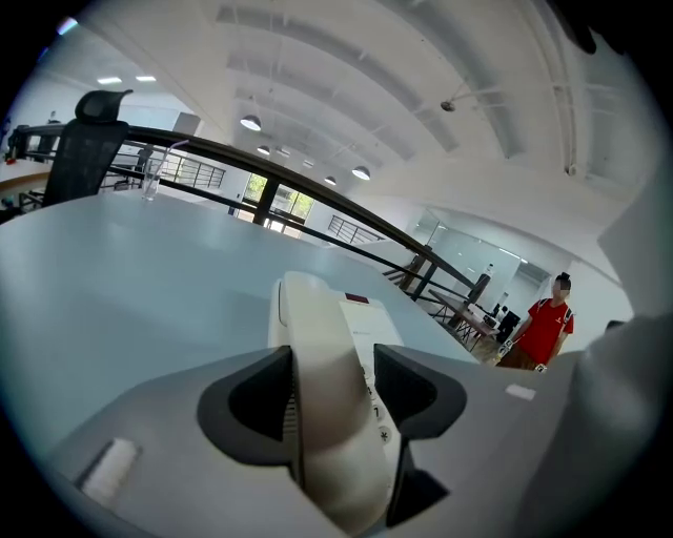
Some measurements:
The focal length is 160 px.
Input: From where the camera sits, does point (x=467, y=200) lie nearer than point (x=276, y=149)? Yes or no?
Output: Yes
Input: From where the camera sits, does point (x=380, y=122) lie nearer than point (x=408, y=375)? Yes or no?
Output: No
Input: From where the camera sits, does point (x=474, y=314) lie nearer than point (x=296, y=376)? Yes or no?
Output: No
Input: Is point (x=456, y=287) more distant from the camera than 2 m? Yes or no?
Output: Yes
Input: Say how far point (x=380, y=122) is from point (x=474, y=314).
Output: Somewhere around 4.63 m.
